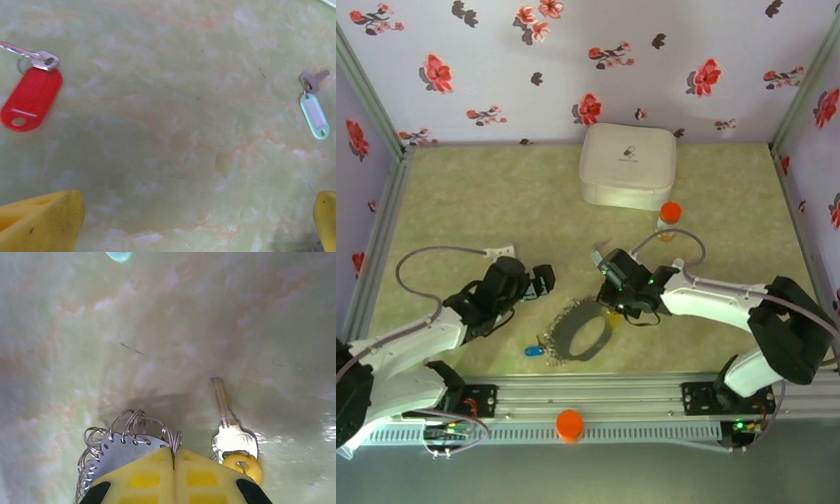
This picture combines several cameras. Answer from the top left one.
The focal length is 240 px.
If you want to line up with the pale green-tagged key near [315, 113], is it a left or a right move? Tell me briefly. It's right for the pale green-tagged key near [315, 113].
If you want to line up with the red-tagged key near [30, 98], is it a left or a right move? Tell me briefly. It's left for the red-tagged key near [30, 98].
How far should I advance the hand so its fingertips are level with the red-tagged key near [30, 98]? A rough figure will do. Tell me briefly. The red-tagged key near [30, 98] is 6 cm ahead.
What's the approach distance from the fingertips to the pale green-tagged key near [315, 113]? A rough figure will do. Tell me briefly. Approx. 14 cm.
